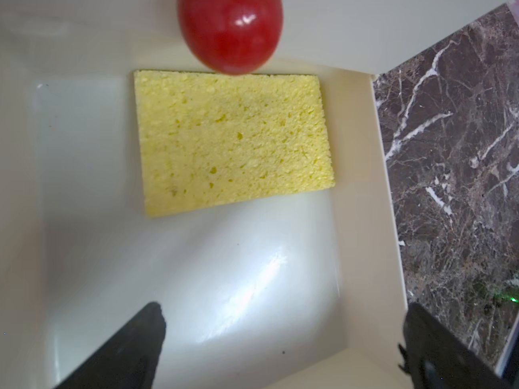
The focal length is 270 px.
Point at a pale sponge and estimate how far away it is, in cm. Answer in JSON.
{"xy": [233, 137], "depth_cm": 16.4}
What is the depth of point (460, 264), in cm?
26.1
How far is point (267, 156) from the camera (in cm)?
17.1
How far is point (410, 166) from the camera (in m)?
0.253
